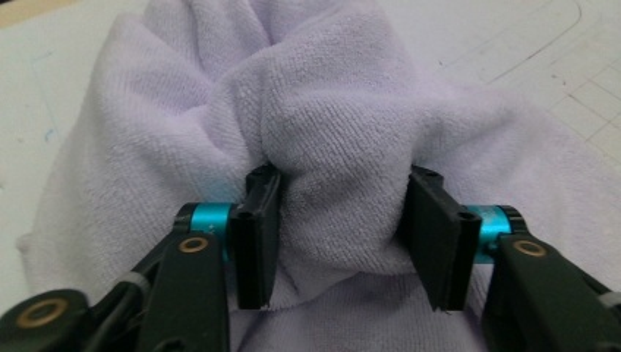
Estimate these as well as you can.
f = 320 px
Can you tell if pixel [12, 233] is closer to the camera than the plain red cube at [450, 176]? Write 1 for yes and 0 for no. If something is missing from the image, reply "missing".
missing
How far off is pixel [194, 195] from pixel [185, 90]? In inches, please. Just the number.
1.7
